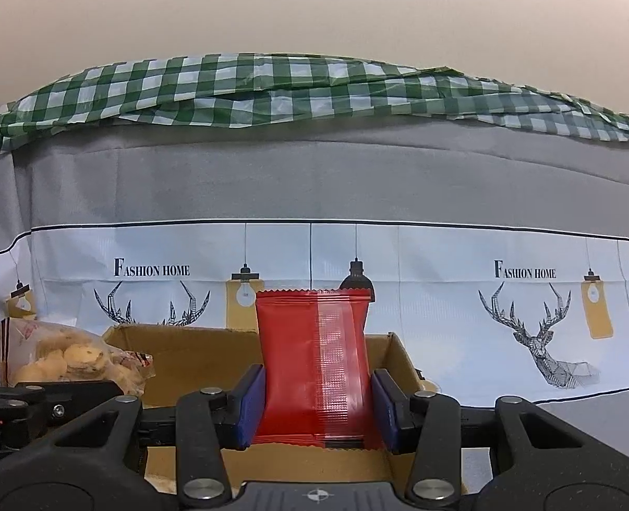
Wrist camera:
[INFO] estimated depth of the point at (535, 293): 0.593 metres
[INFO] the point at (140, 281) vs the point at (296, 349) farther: the point at (140, 281)
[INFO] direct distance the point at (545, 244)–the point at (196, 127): 0.628 metres
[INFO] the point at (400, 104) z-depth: 0.593 metres
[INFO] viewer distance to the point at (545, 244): 0.614 metres
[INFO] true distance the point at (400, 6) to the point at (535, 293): 0.616 metres
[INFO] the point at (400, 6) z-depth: 0.668 metres
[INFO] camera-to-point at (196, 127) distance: 0.578 metres
